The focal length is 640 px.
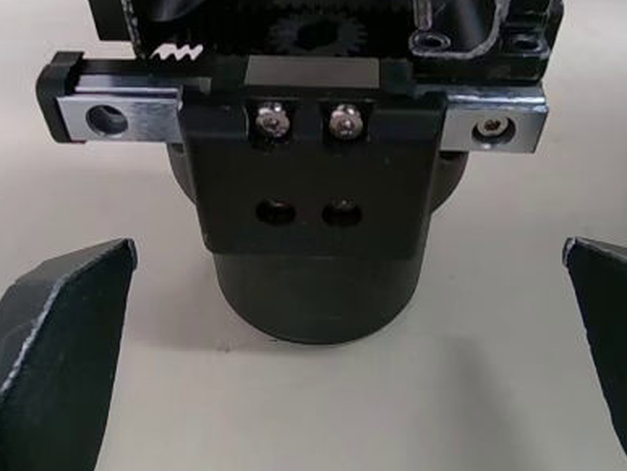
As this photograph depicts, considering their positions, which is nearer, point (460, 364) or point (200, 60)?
point (200, 60)

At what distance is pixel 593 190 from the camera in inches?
6.24

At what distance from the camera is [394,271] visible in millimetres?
118

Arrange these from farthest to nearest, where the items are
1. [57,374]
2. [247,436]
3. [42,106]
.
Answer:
[247,436] > [42,106] > [57,374]

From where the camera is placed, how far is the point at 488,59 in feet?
0.287

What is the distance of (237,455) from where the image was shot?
0.382ft

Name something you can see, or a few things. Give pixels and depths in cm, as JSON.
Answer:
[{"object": "screw", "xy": [428, 39], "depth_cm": 9.1}]

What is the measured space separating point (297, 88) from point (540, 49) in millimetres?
35

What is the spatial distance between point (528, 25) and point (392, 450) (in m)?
0.076

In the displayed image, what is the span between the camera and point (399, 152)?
0.082 metres

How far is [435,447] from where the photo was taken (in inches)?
4.61

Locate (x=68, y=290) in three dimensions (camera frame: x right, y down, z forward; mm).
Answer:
(-29, 7, 76)

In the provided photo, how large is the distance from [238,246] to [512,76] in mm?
47

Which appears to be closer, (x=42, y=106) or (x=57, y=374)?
(x=57, y=374)

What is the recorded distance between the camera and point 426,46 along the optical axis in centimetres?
9.2

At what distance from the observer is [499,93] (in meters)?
0.090

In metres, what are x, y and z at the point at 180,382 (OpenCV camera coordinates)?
(-0.026, 0.029, 0.126)

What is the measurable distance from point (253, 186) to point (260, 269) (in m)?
0.030
